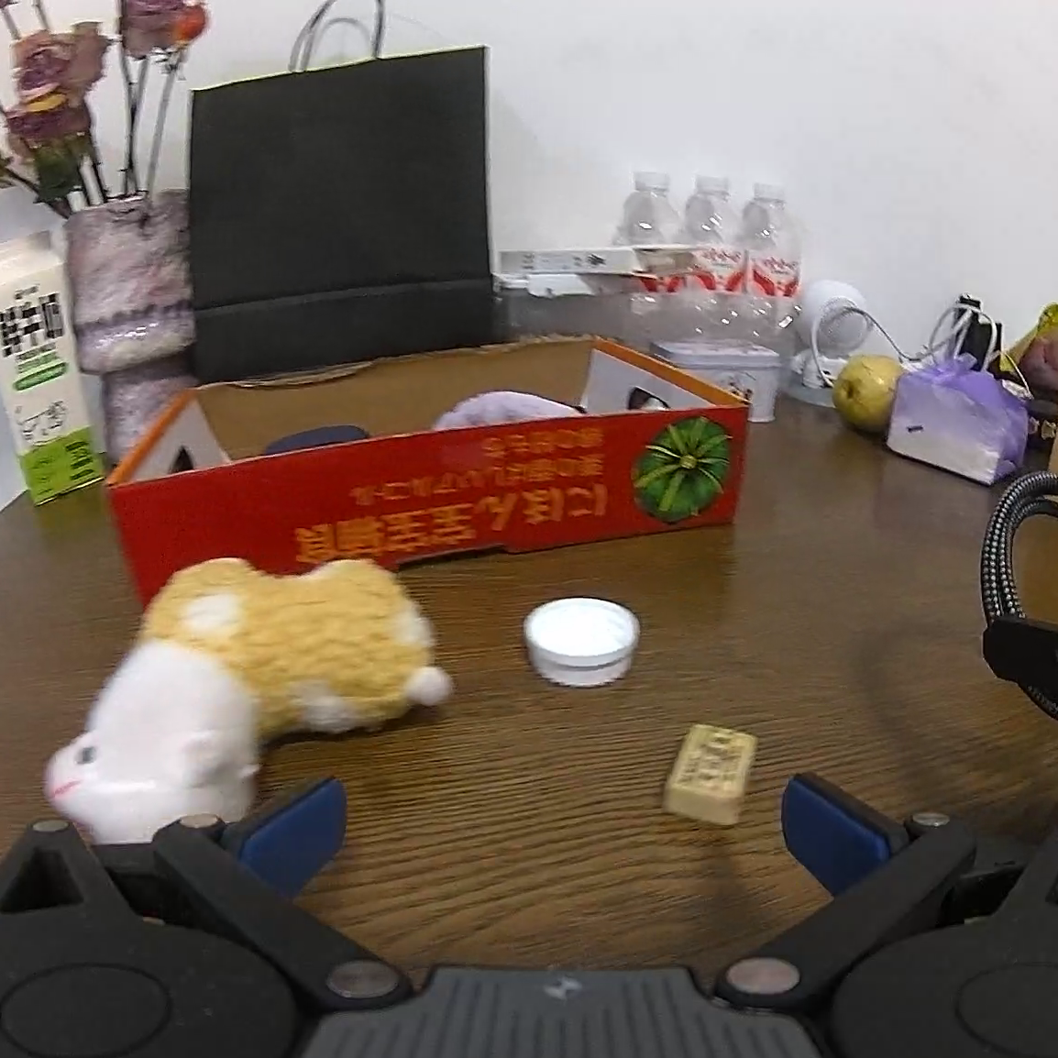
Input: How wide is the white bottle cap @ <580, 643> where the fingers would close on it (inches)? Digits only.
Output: 1.6
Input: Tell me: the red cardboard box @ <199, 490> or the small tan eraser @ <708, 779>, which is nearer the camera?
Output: small tan eraser
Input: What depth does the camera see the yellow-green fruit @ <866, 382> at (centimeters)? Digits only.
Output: 52.6
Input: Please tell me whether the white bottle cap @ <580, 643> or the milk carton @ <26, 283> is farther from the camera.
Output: milk carton
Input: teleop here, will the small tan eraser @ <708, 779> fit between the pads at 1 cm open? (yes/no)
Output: no
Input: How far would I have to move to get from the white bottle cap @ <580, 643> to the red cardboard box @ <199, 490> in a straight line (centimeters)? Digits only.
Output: 18.1
